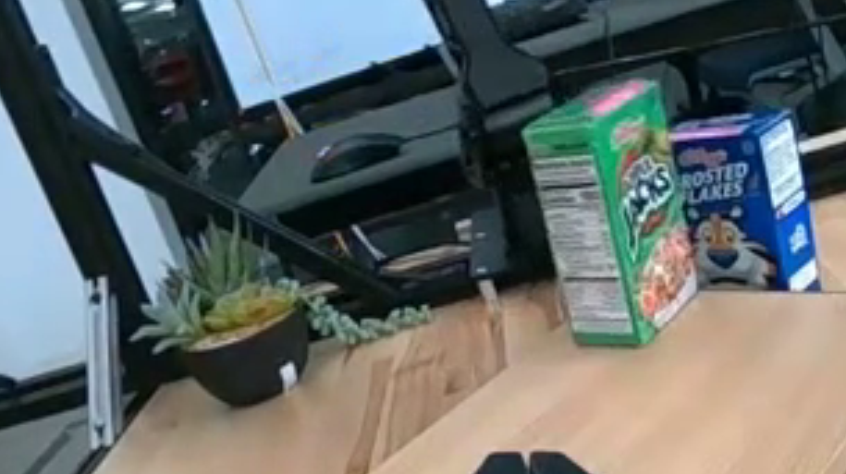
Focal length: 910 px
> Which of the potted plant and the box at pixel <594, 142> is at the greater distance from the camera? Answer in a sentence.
The potted plant is the more distant one.
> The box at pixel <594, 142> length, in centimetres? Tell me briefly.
around 12.8 cm
